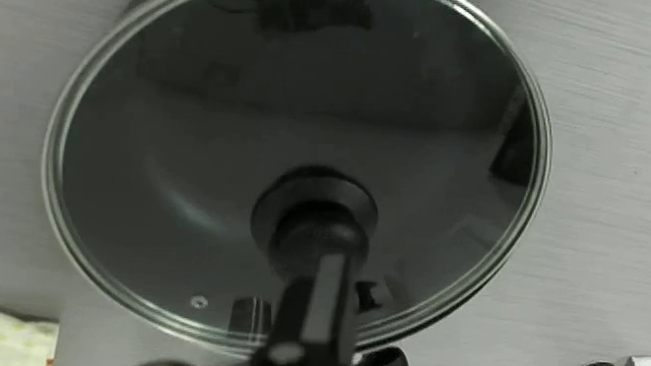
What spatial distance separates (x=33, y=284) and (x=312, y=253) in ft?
1.01

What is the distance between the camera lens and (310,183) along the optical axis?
0.34 meters

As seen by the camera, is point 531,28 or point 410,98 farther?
point 531,28

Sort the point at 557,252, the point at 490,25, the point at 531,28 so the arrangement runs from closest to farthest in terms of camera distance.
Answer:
the point at 490,25
the point at 531,28
the point at 557,252

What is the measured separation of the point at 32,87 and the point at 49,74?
0.58 inches

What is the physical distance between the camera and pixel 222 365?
60.7cm

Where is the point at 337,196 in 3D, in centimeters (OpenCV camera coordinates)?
(0.6, 0.6, 33.7)

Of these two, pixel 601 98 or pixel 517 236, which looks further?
pixel 601 98

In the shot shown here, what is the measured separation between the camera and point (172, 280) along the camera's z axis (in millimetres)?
422

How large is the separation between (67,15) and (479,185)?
25.5cm

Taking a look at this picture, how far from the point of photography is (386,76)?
0.34 metres

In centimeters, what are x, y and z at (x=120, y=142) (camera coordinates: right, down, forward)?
(-9.8, -1.9, 36.5)

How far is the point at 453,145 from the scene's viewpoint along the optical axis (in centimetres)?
36.9

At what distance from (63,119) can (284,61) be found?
4.07 inches

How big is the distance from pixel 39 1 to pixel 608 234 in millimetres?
427

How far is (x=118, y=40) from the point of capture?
12.84 inches

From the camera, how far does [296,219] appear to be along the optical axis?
1.083 feet

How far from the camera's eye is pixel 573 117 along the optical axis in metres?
0.49

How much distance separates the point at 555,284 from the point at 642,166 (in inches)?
4.96

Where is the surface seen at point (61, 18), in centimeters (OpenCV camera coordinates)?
(-15.0, -9.5, 44.1)

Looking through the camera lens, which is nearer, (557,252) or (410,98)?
(410,98)

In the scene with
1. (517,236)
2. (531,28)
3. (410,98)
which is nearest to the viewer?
(410,98)

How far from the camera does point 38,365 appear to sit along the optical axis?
57.2 cm
